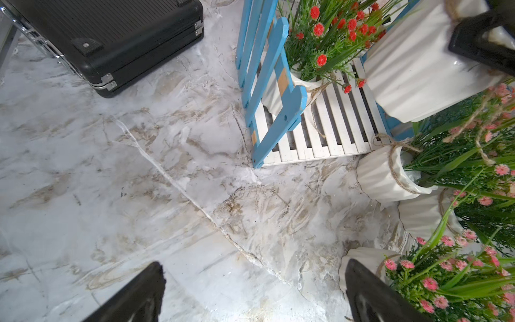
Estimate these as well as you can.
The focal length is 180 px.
Operator: How much must you move, and which ways, to put your fingers on the black case at pixel (x=113, y=38)?
Robot: 0.186 metres to the left, 0.122 metres up, 0.222 metres forward.
Operator: how far to the pink plant at pixel (x=430, y=283) from gripper tips in each direction
Robot: 0.155 metres to the right, 0.070 metres down, 0.036 metres forward.
Operator: Is the pot at pixel (x=381, y=187) rightward of where the gripper currently is?
Robot: Yes.
Operator: How far ahead of your fingertips is the pot at pixel (x=381, y=187), counting only the way the gripper faces?
Robot: 0.189 metres.
